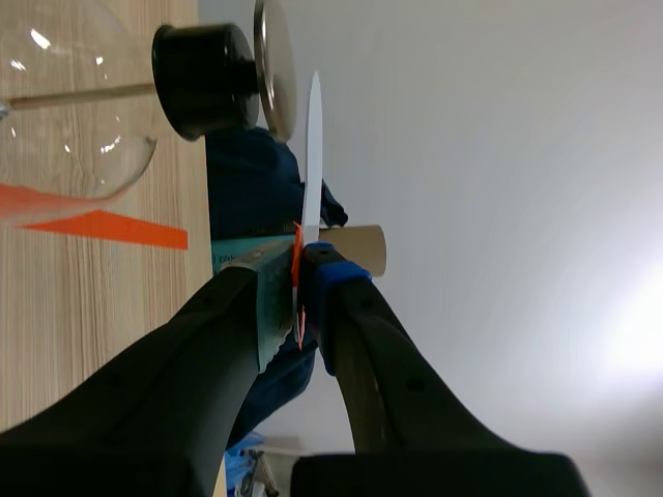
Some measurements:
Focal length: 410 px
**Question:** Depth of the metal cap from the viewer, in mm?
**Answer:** 129 millimeters

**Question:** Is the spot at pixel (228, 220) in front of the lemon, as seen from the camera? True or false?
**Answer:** no lemon visible

